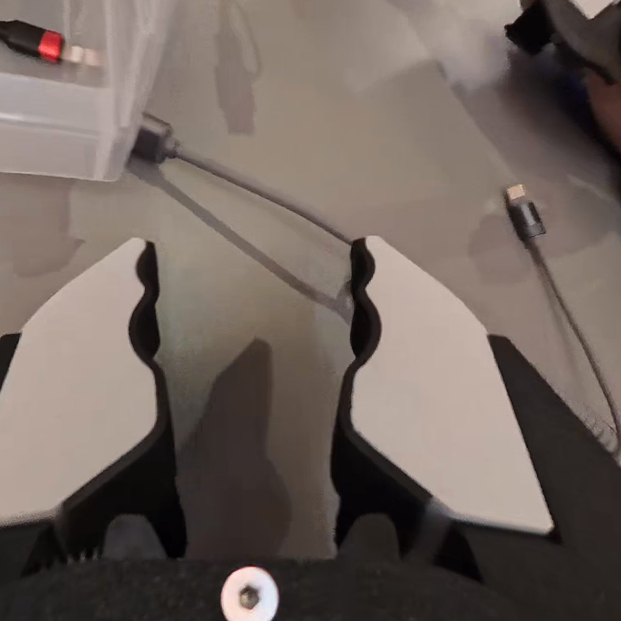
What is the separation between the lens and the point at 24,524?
2.28 inches

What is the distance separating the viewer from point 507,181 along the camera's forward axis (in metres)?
0.273

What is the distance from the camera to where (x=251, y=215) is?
186 mm

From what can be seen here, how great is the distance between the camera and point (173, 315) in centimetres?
16.0

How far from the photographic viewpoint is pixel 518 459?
7.4 cm

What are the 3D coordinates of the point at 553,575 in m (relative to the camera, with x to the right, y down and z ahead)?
(0.027, 0.030, 0.061)

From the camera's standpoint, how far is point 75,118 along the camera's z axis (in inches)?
4.35

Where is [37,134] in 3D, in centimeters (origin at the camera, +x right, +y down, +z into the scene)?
(-7.2, -4.6, 10.8)

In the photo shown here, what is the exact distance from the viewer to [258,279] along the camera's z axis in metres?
0.180

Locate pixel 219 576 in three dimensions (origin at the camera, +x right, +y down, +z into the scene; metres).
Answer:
(-0.011, 0.029, 0.053)

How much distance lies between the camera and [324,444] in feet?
0.581

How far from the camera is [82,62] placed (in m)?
0.163
